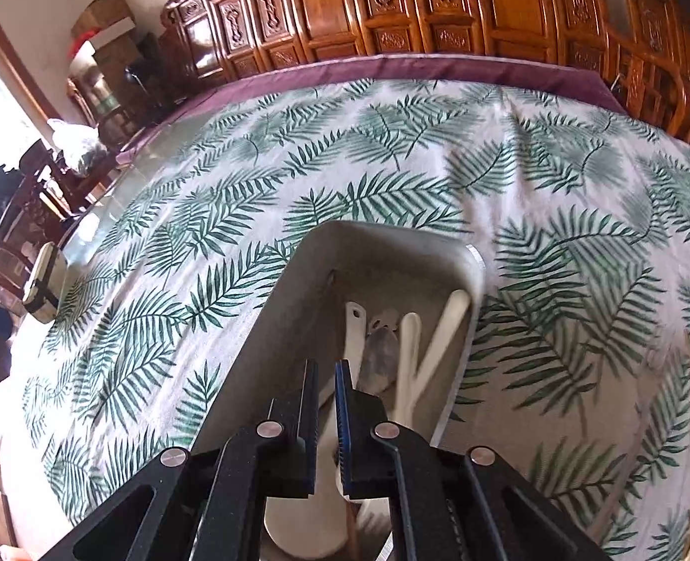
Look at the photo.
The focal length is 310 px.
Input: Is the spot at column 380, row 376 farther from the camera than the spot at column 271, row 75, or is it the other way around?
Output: the spot at column 271, row 75
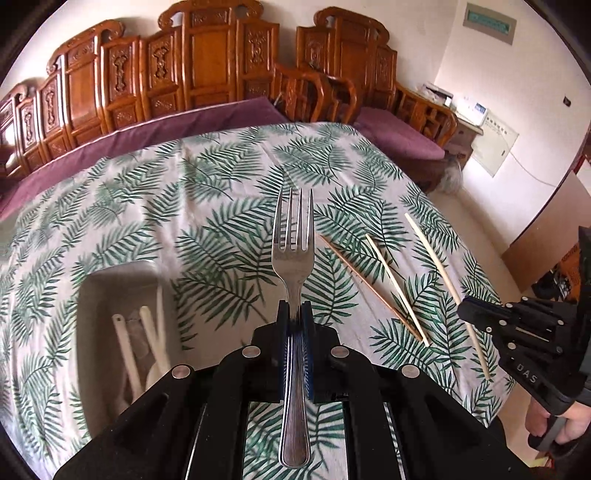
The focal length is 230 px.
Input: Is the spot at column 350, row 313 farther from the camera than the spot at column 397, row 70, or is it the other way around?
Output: the spot at column 397, row 70
